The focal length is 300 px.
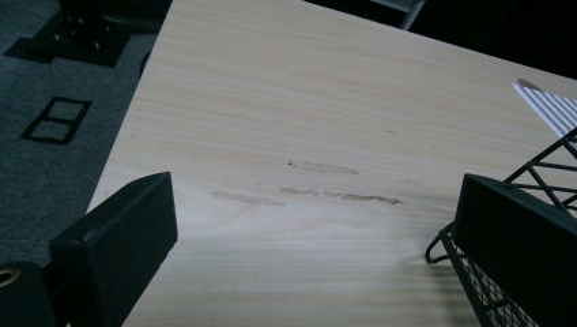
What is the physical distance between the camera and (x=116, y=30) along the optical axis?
1437mm

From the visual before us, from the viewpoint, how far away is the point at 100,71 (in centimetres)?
125.2

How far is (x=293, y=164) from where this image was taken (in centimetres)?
22.4

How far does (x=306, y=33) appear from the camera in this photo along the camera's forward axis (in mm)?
371

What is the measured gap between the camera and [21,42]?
1.238 meters

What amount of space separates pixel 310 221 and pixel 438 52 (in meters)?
0.401

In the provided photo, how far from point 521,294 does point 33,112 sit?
54.58 inches

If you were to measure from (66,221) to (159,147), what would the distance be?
2.822 feet

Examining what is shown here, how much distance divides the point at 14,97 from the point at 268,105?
1.275 metres

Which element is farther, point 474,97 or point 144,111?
point 474,97

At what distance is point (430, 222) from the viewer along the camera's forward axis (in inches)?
8.80

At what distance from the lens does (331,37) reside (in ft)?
1.258

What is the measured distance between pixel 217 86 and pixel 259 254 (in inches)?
6.06

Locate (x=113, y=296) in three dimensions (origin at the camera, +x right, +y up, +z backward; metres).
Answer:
(-0.036, -0.027, -0.060)

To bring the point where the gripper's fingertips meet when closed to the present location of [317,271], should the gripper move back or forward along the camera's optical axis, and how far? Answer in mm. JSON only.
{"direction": "forward", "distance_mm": 61}

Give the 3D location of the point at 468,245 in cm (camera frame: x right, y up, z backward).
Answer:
(5.0, -2.3, -8.2)

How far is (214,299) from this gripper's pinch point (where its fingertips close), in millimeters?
85

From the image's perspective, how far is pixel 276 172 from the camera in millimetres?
214

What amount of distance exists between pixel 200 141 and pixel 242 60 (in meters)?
0.119

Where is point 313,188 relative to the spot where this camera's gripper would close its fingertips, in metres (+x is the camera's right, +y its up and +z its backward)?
(0.008, -0.011, -0.101)

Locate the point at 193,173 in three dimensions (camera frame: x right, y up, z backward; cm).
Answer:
(-6.2, -0.7, -19.4)

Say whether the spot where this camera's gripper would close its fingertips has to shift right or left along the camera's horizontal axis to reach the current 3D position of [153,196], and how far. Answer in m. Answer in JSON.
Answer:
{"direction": "left", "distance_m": 0.044}

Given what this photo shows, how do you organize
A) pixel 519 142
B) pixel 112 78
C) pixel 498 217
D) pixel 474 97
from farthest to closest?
pixel 112 78 → pixel 474 97 → pixel 519 142 → pixel 498 217

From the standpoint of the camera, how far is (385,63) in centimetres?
37.9

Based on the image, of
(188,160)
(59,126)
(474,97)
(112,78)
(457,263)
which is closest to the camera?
(457,263)

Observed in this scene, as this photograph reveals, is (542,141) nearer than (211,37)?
No
